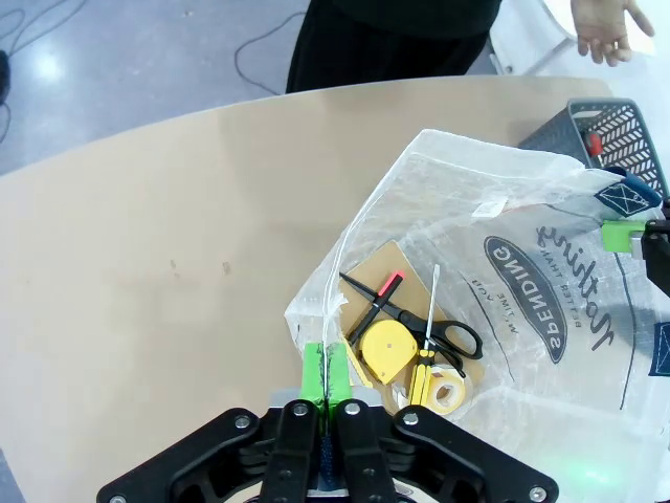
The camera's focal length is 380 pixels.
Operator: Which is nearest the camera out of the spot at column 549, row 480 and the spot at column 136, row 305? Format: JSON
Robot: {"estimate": "spot at column 549, row 480"}
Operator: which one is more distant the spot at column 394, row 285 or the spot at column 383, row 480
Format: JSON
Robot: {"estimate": "spot at column 394, row 285"}
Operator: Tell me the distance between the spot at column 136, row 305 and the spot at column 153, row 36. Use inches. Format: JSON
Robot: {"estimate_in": 64.6}
